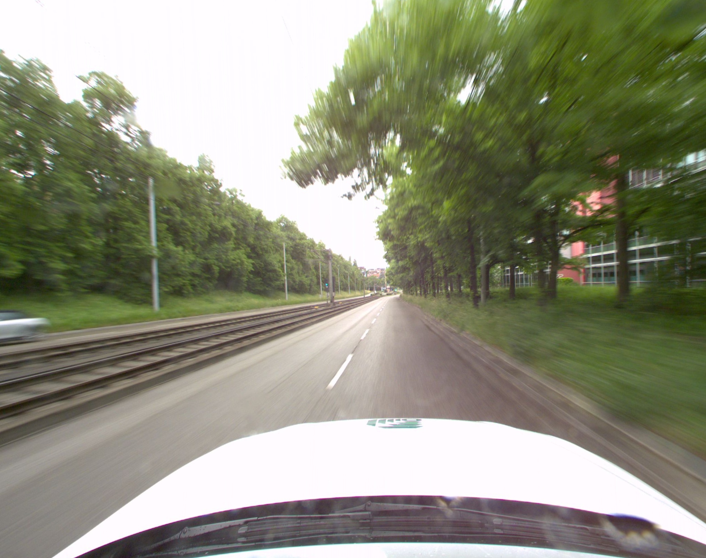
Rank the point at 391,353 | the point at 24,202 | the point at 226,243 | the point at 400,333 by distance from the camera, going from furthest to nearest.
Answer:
the point at 226,243
the point at 24,202
the point at 400,333
the point at 391,353

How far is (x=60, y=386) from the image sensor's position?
22.1ft

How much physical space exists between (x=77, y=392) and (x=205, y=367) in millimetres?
2190

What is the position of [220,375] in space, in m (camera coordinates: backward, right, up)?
(-6.85, -2.55, -1.88)

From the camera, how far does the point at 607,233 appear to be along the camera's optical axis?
15.6m

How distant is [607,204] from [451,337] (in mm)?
14004

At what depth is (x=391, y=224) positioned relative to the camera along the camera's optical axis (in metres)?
14.6

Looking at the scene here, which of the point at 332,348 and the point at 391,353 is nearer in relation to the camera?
the point at 391,353

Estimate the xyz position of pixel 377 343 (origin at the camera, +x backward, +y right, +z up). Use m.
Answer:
(-10.16, 0.78, -1.95)

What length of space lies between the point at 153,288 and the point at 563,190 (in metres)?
30.6

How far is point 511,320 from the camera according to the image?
275 inches

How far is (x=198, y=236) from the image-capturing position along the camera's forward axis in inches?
1586

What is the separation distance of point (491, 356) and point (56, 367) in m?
9.76

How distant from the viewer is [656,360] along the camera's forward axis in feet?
11.4

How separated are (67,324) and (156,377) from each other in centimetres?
1891

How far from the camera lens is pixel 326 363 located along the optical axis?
7.50 m

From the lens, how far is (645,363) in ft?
11.9

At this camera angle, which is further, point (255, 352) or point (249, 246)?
point (249, 246)

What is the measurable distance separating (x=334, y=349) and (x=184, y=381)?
12.6 feet

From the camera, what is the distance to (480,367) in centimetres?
654

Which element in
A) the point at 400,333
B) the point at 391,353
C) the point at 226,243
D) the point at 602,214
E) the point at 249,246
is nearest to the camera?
the point at 391,353

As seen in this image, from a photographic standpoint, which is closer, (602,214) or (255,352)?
(255,352)

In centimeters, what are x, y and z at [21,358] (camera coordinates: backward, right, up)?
(-1037, -913, -221)
